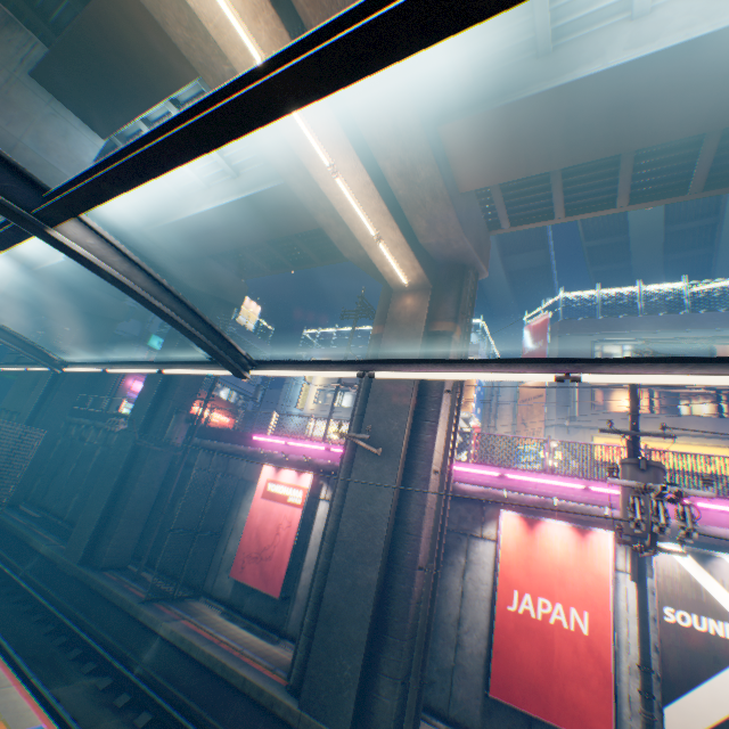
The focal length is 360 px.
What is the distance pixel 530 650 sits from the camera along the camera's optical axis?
901 centimetres

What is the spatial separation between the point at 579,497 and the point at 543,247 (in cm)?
3221

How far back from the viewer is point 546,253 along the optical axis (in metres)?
36.2

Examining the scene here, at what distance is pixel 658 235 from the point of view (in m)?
28.3

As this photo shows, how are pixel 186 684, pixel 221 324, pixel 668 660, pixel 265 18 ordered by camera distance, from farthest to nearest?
pixel 221 324 → pixel 186 684 → pixel 668 660 → pixel 265 18

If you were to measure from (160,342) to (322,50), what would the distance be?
39516 mm

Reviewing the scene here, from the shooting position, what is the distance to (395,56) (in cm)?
167

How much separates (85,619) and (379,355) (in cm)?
1431

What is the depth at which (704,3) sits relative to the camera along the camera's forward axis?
6812 mm

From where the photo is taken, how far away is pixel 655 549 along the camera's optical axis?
6.38 m

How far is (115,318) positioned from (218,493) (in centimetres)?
1889

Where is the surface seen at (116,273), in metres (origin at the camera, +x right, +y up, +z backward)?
(-2.87, 1.05, -4.22)

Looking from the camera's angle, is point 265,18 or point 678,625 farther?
point 678,625

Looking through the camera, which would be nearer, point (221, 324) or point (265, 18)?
point (265, 18)

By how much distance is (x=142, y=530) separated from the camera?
17.1 meters

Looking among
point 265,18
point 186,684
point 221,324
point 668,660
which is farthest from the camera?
point 221,324

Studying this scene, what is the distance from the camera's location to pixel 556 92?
7863 millimetres

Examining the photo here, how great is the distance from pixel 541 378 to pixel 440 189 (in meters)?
7.77

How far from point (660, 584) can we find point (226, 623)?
43.9 feet

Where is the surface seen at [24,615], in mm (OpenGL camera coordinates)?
(-12039, -8893, -12906)

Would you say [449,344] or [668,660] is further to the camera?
[449,344]

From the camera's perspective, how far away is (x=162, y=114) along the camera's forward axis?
1241 centimetres

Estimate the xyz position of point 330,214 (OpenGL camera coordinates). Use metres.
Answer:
(-1.06, 4.74, -11.54)
